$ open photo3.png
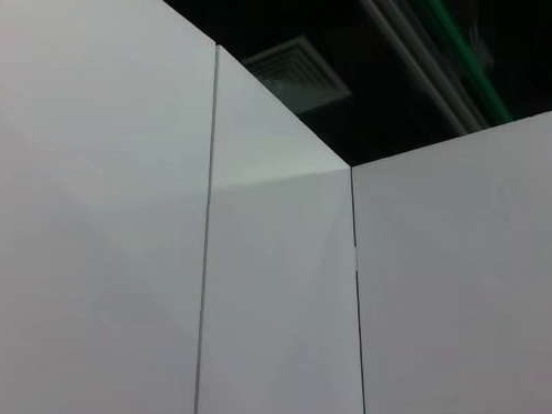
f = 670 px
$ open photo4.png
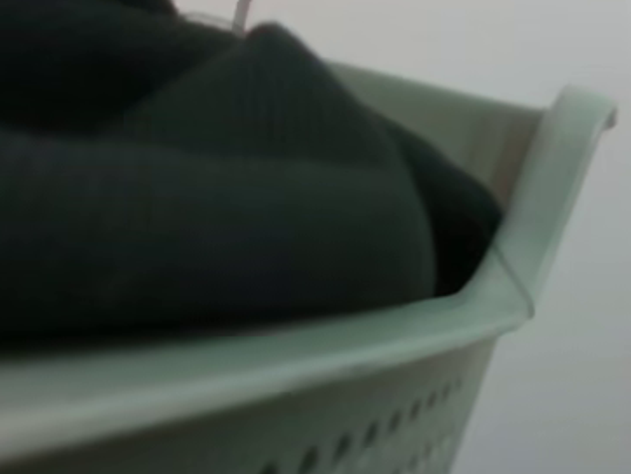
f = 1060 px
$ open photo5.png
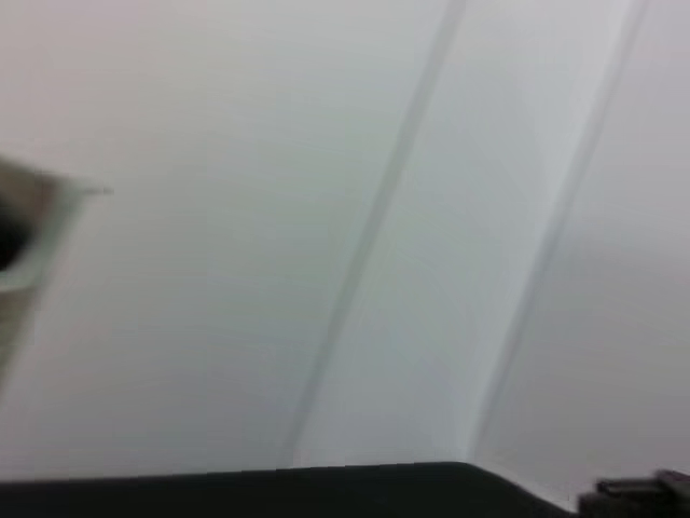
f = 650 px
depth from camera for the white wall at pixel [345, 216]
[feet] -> Depth: 2.0 ft.
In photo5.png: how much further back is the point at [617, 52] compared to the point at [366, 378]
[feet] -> 0.8 ft farther.
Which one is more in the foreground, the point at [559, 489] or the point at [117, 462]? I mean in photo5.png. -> That would be the point at [117, 462].
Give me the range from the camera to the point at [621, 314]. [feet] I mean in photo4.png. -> 1.4 ft, roughly.
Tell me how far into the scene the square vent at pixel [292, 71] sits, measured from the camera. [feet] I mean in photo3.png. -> Its depth is about 10.7 ft.
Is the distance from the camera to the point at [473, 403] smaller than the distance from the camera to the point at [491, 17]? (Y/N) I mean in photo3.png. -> Y
